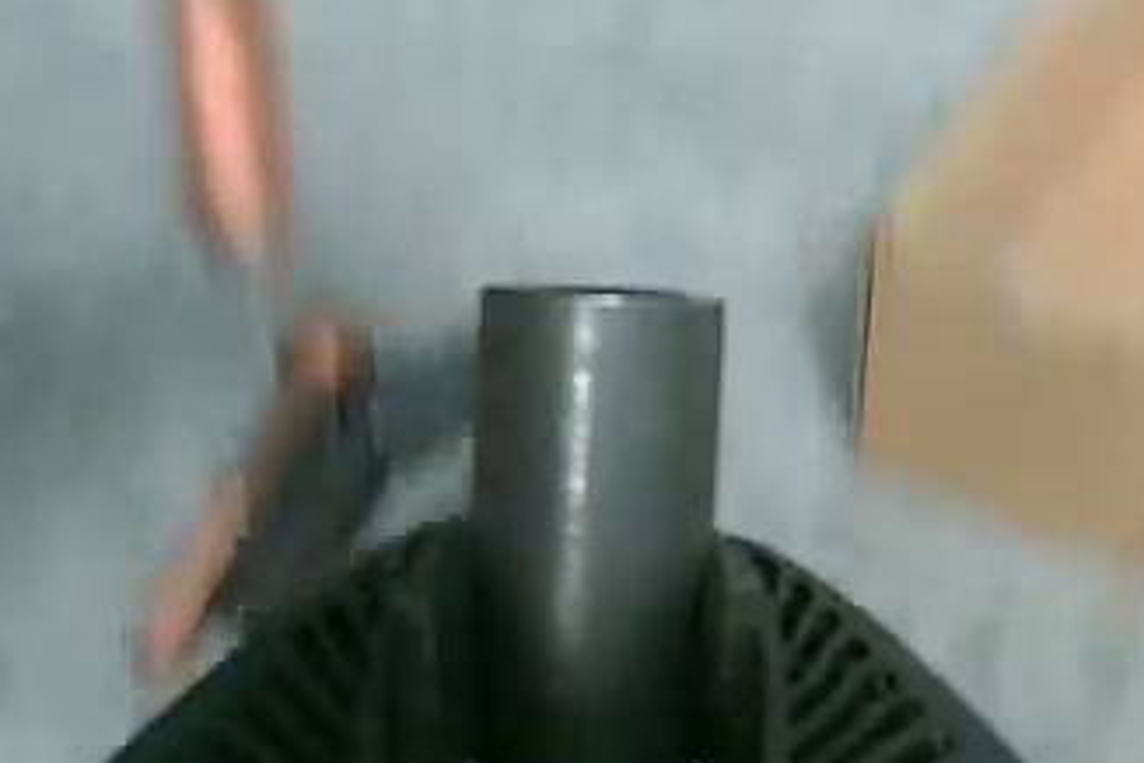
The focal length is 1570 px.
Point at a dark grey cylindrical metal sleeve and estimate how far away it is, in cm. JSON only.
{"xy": [596, 376], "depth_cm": 10.7}
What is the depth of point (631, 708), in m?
0.109
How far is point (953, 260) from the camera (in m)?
0.301
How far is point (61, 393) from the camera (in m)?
0.310
